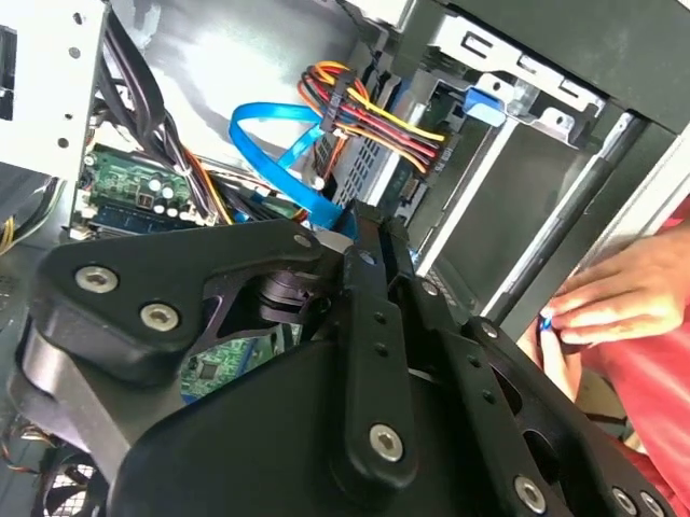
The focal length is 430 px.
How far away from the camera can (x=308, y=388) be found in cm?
7.5

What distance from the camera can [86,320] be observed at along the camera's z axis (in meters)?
0.063

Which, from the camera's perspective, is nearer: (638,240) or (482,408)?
(482,408)

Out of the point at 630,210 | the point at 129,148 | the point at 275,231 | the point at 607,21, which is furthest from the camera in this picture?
the point at 630,210

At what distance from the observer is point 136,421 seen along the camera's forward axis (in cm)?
6.3

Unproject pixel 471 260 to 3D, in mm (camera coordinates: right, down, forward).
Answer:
(81, 2, 268)

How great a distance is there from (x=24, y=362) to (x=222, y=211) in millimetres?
208

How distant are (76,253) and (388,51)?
20.9cm

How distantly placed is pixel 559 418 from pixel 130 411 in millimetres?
86

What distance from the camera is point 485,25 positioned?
0.146 m

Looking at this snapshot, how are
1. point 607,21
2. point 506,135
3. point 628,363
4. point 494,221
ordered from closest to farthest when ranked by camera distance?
point 607,21
point 506,135
point 494,221
point 628,363

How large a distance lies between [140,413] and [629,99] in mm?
198

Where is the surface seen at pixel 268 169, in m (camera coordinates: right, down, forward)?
(-0.028, -0.033, 0.164)

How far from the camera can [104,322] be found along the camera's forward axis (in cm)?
6.3

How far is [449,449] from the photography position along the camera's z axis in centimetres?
7.5

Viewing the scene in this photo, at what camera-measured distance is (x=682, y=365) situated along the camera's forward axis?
56.0cm

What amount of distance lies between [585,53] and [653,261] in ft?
1.160

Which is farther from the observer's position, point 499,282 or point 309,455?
point 499,282

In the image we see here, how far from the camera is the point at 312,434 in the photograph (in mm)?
67

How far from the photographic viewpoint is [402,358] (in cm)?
8.2

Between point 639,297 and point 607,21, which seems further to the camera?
point 639,297

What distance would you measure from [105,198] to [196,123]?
0.085 metres

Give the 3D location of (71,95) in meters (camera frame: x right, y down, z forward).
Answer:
(-0.088, -0.053, 0.138)
